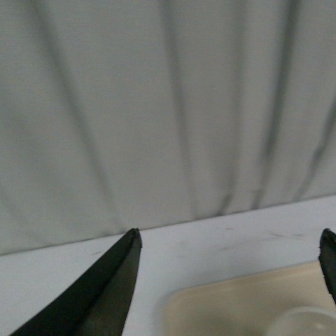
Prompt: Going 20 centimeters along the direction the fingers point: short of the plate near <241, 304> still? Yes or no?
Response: No.

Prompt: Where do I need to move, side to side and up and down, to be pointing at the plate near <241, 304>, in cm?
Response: 4.4 to the right, 24.6 down

